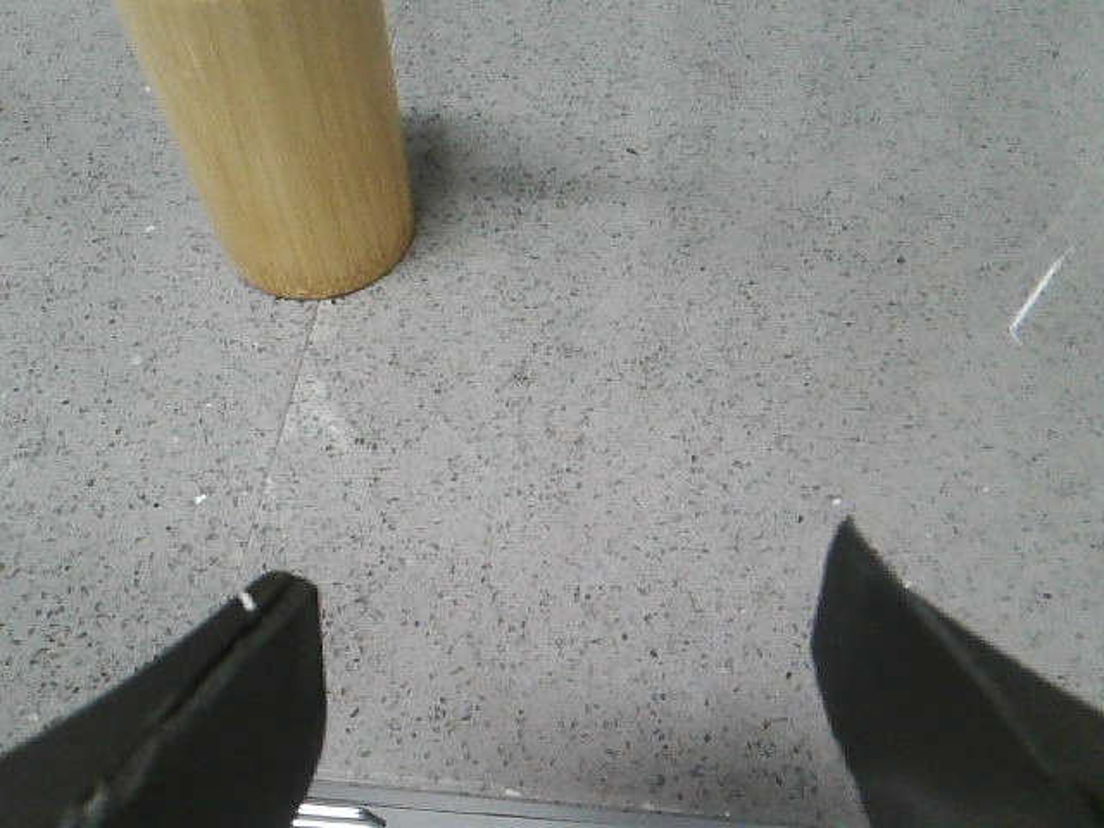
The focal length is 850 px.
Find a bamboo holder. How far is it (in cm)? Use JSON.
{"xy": [273, 90], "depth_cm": 26.1}
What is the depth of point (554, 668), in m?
0.266
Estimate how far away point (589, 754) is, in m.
0.253
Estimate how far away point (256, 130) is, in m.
0.272
